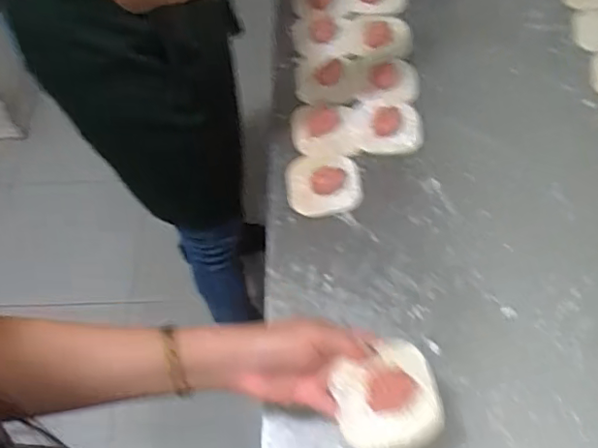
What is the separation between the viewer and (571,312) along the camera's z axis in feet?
1.837

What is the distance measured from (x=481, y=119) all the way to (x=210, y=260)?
0.581 meters

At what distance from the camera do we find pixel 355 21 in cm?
80.6

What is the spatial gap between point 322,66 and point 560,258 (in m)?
0.390

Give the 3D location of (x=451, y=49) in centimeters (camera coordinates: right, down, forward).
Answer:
(19.9, -22.5, 76.4)

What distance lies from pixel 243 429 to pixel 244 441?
0.031 m

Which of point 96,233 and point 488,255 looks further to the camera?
point 96,233

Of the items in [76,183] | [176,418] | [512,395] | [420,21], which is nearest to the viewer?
[512,395]

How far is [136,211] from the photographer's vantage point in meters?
1.806

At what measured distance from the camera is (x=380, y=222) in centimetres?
63.1

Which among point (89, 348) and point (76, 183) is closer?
point (89, 348)

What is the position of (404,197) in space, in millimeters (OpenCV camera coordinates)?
(120, -28, 652)

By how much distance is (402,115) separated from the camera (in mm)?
703

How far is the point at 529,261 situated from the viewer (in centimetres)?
59.2

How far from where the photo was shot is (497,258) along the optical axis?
0.599 meters

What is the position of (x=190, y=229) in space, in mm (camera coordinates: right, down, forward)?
(-189, 13, 1026)

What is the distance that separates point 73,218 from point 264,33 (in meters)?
1.172

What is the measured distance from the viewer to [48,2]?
0.717 metres

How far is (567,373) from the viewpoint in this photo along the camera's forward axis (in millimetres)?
527

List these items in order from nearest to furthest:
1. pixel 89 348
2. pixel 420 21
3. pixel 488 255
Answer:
pixel 89 348 → pixel 488 255 → pixel 420 21

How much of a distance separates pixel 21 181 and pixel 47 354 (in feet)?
5.134

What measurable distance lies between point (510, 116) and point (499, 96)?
0.032 metres

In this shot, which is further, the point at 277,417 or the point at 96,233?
the point at 96,233
